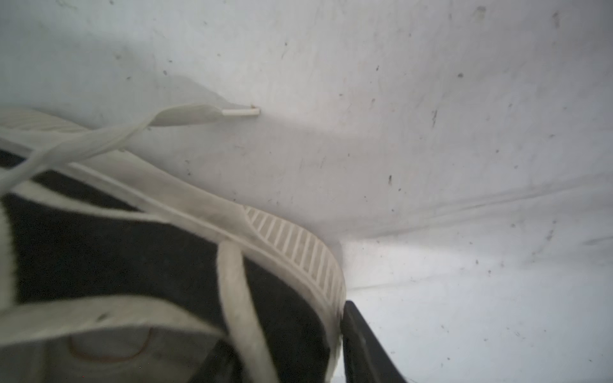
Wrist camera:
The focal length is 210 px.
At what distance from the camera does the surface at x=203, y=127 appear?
110 mm

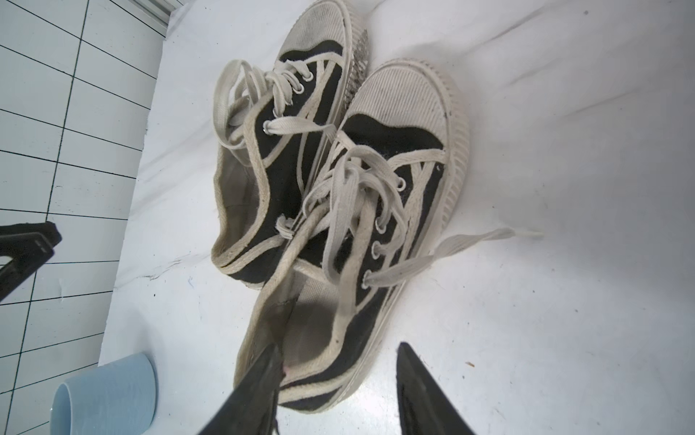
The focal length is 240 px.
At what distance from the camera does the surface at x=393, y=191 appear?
136 mm

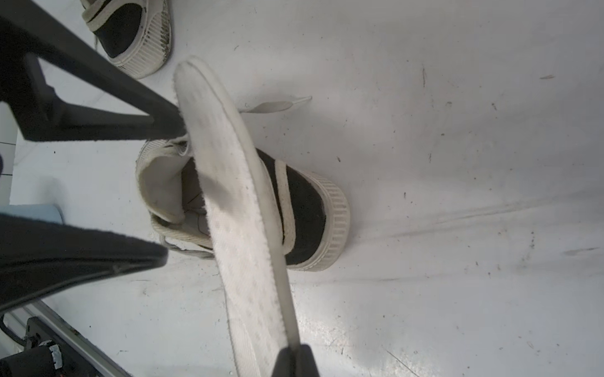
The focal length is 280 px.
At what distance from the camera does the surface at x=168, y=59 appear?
351 mm

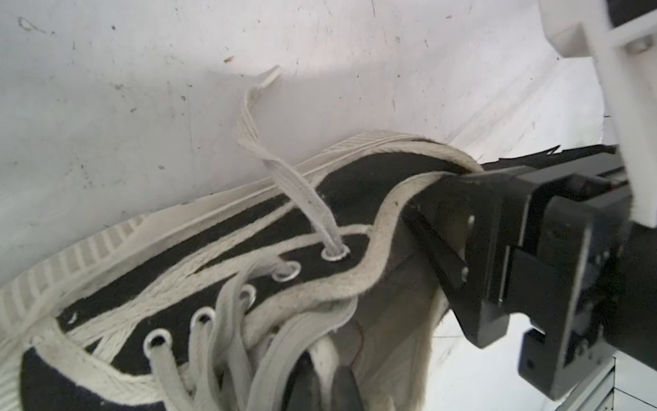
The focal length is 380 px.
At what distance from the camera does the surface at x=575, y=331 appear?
129 mm

